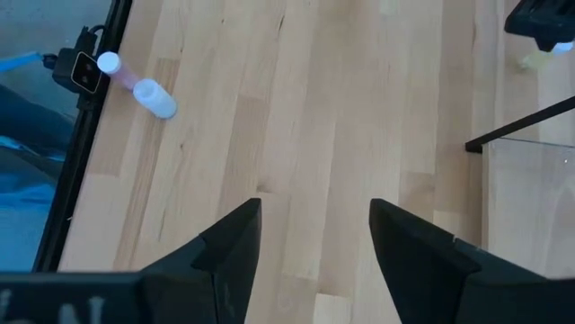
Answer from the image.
the bottle seen at (154,97) lateral side = Left
TCP to the bottle seen at (154,97) along tool axis = 26.4 cm
